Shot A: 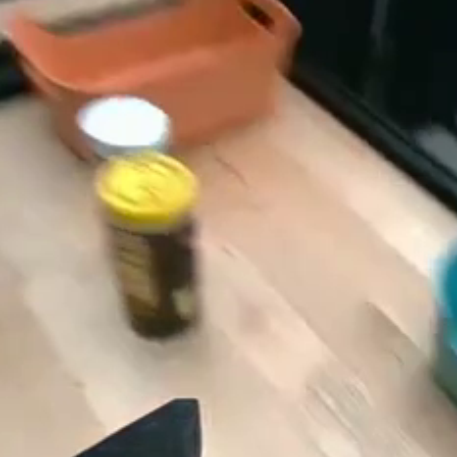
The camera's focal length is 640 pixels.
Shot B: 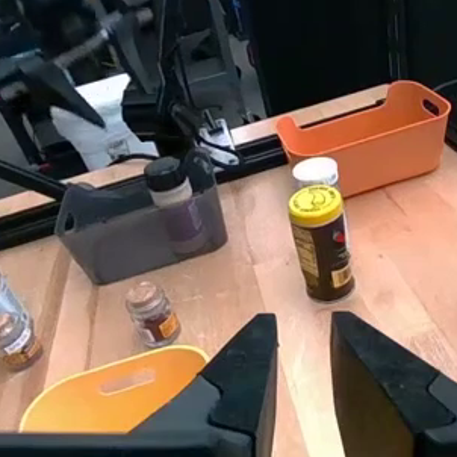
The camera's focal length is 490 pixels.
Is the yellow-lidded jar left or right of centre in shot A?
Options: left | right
left
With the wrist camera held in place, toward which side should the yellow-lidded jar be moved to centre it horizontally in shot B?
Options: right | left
left
